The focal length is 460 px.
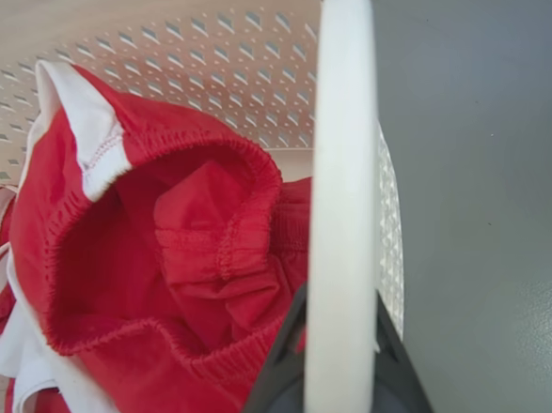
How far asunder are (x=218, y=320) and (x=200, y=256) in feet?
0.08

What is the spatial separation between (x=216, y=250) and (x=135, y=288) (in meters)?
0.04

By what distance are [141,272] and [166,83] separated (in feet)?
0.29

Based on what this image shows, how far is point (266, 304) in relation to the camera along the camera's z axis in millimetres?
157

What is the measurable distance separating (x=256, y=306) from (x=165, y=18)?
11.5cm

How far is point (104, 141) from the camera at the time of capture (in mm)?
165

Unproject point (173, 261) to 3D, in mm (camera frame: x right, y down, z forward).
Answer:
(-34, 19, 156)

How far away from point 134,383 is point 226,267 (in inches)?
2.36

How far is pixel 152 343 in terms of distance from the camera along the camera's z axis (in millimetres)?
166

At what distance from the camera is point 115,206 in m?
0.17

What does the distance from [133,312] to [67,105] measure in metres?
0.08

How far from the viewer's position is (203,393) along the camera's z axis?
0.521ft

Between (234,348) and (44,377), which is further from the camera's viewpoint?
(44,377)

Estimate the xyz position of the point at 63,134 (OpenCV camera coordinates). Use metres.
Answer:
(-0.078, -0.026, 0.181)

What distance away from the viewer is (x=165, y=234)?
0.514ft

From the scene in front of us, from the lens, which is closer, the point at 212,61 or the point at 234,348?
the point at 234,348

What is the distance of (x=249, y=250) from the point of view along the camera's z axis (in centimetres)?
15.1

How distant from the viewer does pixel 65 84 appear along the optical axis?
17.9 cm

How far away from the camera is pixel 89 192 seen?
0.536 feet

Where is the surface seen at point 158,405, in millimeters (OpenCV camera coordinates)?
(-43, 73, 165)
